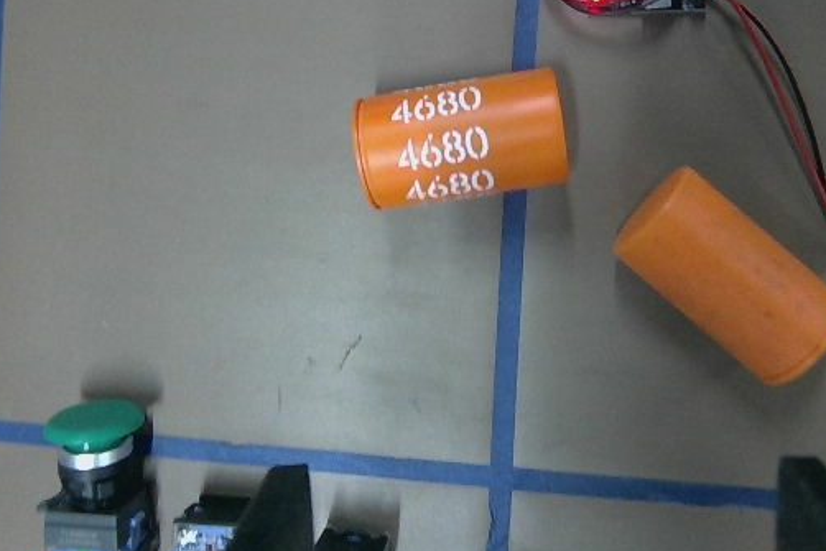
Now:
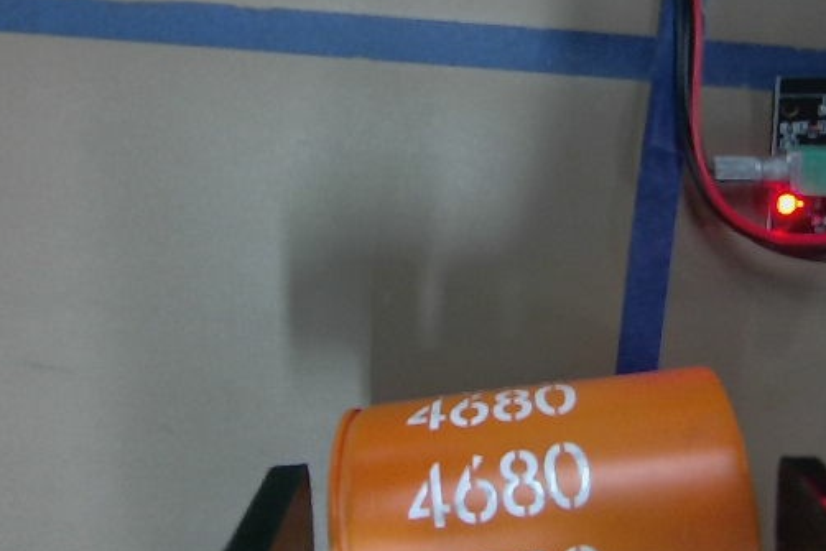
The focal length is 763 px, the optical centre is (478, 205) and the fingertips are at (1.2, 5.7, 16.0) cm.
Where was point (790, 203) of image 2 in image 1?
out of view
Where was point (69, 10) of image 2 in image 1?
out of view
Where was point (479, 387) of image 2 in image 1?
[427, 86]
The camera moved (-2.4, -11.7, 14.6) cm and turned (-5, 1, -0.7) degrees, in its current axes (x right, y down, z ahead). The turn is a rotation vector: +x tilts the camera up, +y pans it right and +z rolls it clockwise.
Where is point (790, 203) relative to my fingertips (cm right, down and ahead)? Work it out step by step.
In image 1: out of view, so can't triangulate
Estimated depth ≈ 17.0 cm
Right of the camera = (x − centre x) × depth / focal length = (790 − 478) × 17.0 / 763 = 7.0 cm
Down from the camera = (y − centre y) × depth / focal length = (203 − 205) × 17.0 / 763 = 0.0 cm
From the fingertips = (right, down, depth) − fingertips = (7.0, 0.0, 17.0) − (1.2, 5.7, 16.0) = (5.8, -5.7, 1.0) cm
Between the fingers? no
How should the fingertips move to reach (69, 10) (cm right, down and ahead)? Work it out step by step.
In image 1: out of view, so can't triangulate
Estimated depth ≈ 17.5 cm
Right of the camera = (x − centre x) × depth / focal length = (69 − 478) × 17.5 / 763 = -9.4 cm
Down from the camera = (y − centre y) × depth / focal length = (10 − 205) × 17.5 / 763 = -4.5 cm
From the fingertips = (right, down, depth) − fingertips = (-9.4, -4.5, 17.5) − (1.2, 5.7, 16.0) = (-10.6, -10.2, 1.5) cm
Between the fingers? no
